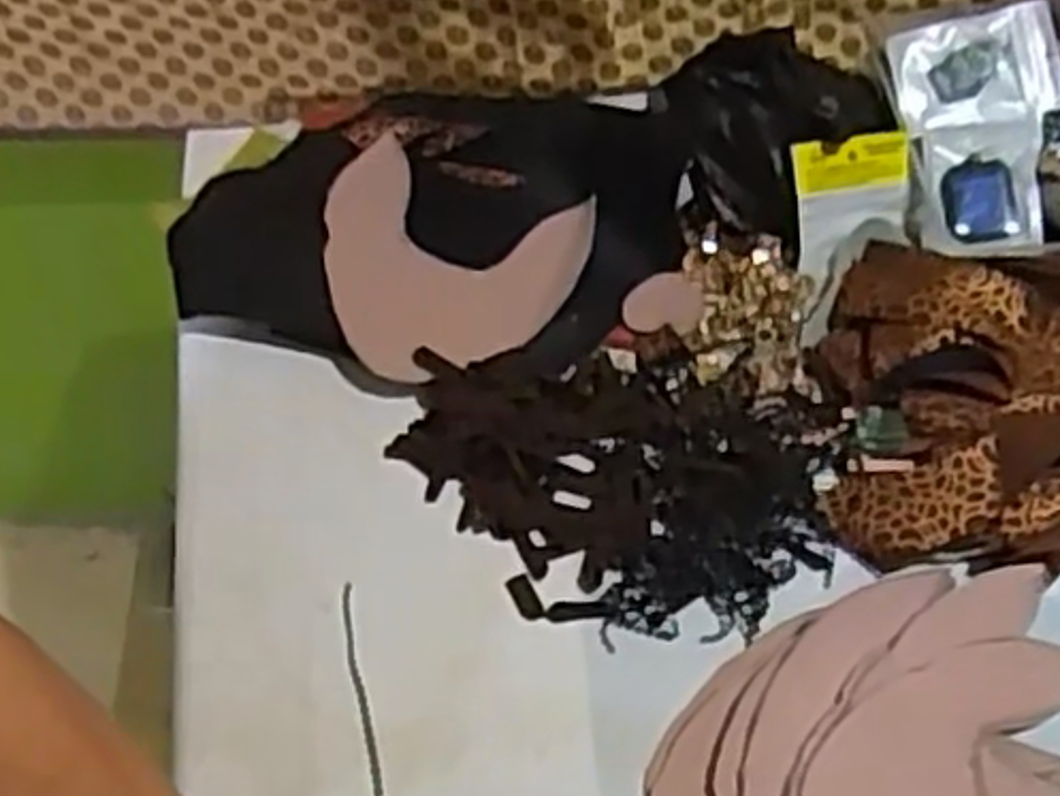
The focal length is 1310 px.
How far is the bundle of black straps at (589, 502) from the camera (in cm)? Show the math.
Edge pixels: (387, 454), (841, 454)
Actual size ≈ 26.2 cm
Size in the image = 841 - 387 = 454 px
Depth = focal length · actual size / size in the image = 1310 · 26.2 / 454 = 75.6 cm
